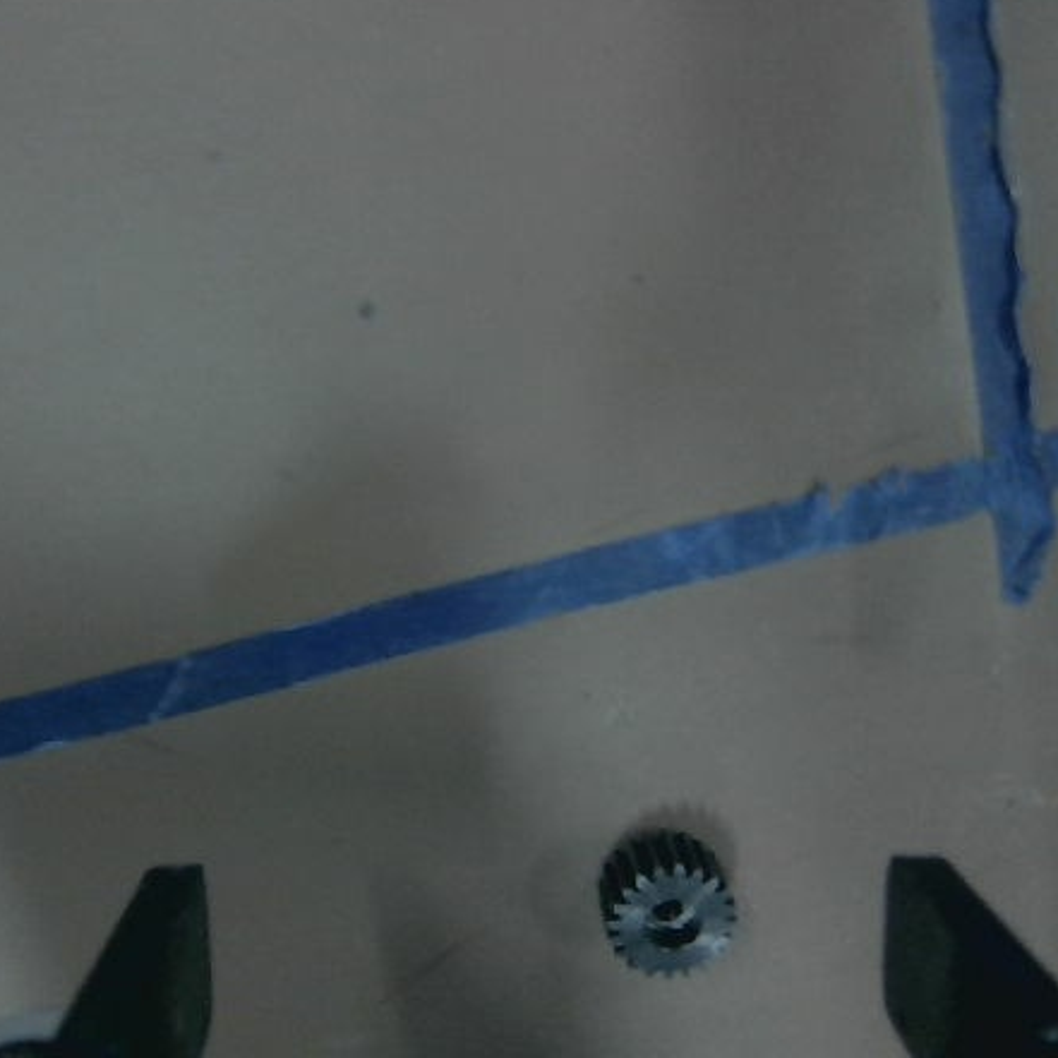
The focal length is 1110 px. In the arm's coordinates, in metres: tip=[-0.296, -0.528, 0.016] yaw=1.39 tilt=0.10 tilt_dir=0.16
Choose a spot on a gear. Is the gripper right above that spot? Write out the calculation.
Gear: at (668, 903)
Where the gripper would land: (521, 790)
Offset right in the picture ≈ 0.025 m
Offset up in the picture ≈ -0.019 m
Picture right, in the arm's axes = (cos(yaw), sin(yaw)) = (cos(1.39), sin(1.39)) = (0.180, 0.984)
Picture up, in the arm's axes = (-sin(yaw), cos(yaw)) = (-0.984, 0.180)
Move = offset right × picture right + offset up × picture up = 0.025 × (0.180, 0.984) + (-0.019) × (-0.984, 0.180) = (0.023, 0.021) m
New position = tip + move = (-0.296, -0.528) + (0.023, 0.021) = (-0.273, -0.507) m
Length of the move = √(0.023² + 0.021²) = 0.031 m
Lined up (within 0.02 m)? 0.031 ≥ 0.02, so no
